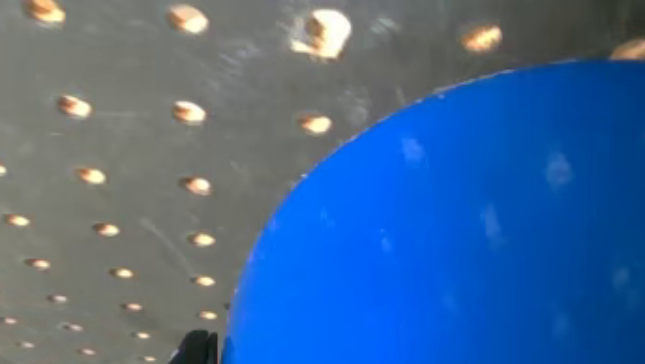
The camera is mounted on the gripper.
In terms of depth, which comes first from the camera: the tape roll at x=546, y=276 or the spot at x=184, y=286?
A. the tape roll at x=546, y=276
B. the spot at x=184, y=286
A.
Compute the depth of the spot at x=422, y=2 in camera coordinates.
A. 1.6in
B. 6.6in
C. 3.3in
C.
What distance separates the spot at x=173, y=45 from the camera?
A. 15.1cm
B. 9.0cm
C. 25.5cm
B.
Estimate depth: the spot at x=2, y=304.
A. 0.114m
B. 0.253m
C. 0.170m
C.
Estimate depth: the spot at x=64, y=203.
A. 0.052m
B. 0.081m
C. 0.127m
C.
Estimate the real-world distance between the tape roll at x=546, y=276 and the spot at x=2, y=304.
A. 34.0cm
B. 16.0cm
B.
